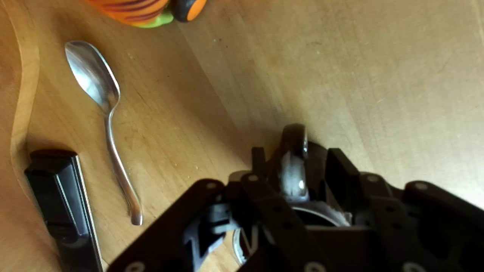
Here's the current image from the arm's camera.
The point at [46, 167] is 2.2 cm above the work surface.
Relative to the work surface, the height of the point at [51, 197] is 2.8 cm.
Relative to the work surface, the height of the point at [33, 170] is 2.8 cm.
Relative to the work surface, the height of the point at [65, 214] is 2.8 cm.
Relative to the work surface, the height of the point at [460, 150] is 0.0 cm.
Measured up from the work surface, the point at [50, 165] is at 1.9 cm.
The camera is 20.9 cm above the work surface.
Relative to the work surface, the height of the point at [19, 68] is 1.8 cm.
